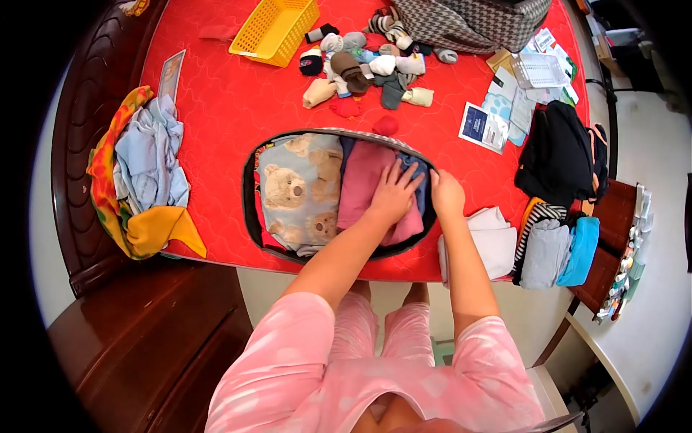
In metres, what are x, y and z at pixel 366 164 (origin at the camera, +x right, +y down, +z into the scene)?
(0.001, -0.145, 0.531)

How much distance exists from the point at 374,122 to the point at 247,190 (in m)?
0.401

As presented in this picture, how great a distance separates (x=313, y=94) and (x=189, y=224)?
729mm

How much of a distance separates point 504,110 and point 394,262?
631 millimetres

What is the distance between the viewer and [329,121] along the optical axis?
59.5cm

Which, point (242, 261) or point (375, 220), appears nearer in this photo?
point (375, 220)

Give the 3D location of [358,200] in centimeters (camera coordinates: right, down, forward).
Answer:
(-1.9, -5.9, 55.2)

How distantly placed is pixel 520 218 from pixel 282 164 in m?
0.784

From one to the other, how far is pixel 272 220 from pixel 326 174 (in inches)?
7.68

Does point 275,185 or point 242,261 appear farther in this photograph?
point 242,261

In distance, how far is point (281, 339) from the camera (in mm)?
219

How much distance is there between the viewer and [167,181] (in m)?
0.593

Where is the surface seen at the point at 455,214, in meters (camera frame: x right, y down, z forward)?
(0.187, -0.019, 0.441)

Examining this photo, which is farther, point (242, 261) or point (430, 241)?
point (242, 261)

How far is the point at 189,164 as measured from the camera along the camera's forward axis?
634 mm

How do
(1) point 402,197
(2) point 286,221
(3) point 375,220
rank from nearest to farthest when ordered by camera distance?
(3) point 375,220
(1) point 402,197
(2) point 286,221

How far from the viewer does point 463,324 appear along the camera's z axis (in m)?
0.350

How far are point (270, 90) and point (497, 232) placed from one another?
2.794ft

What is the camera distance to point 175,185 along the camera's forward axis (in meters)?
0.632

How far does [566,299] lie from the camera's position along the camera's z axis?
1164 mm

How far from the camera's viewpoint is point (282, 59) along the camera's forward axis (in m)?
0.480

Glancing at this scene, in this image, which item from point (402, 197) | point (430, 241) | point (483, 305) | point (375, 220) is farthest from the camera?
point (430, 241)

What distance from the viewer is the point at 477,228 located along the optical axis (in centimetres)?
62.4
